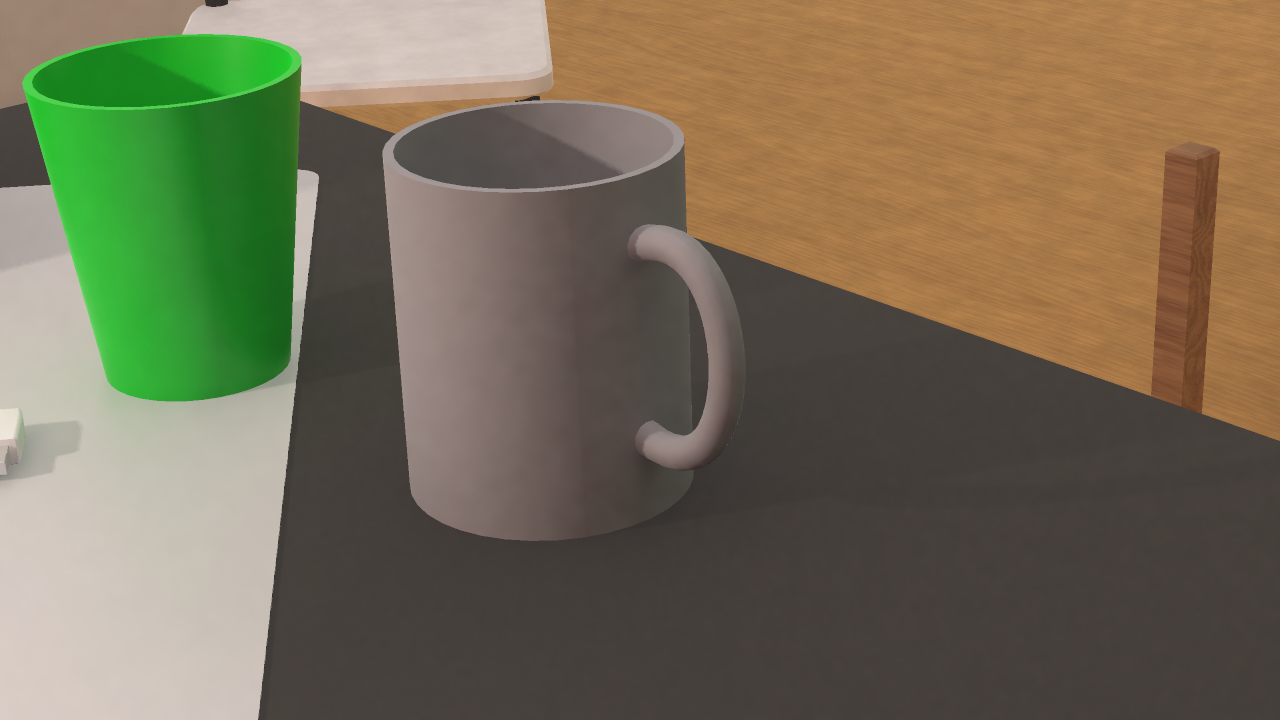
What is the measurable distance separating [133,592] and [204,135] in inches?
6.03

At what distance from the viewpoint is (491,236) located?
607 millimetres

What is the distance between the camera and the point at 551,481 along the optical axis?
2.080 feet

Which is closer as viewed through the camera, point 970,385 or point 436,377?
point 436,377

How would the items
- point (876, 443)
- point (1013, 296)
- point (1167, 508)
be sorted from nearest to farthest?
point (1167, 508)
point (876, 443)
point (1013, 296)

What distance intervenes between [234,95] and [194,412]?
0.106 metres

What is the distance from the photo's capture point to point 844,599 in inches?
23.79

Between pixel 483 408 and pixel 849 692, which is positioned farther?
pixel 483 408

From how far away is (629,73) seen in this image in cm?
415.2

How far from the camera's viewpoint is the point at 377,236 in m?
0.882

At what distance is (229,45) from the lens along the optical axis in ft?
2.503

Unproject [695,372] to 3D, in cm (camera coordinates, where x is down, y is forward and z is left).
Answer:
(0.4, 74.8, -1.8)

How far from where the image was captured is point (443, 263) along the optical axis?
0.616 m

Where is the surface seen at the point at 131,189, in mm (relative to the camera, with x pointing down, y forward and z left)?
(-53, 700, 158)

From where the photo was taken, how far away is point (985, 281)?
123.05 inches

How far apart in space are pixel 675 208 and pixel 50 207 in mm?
389

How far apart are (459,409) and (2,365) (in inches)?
8.60
